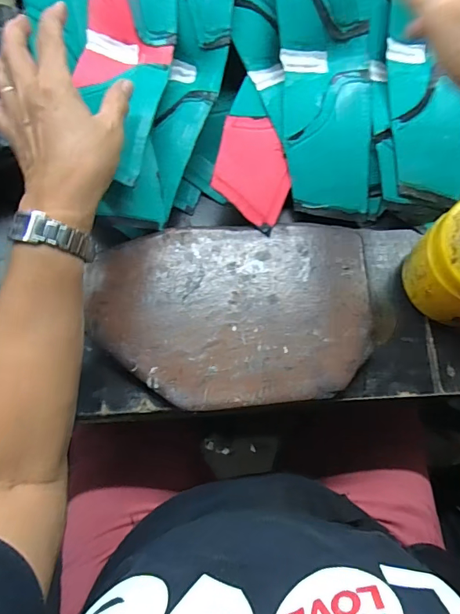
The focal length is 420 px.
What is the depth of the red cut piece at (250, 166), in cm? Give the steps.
Edges: (265, 117), (264, 231)
Actual size ≈ 11.0 cm
Size in pixels = √((265 − 264)² + (231 − 117)²) = 114 px
Distance from the camera = focal length × actual size / size in pixels = 420 × 11.0 / 114 = 40.5 cm
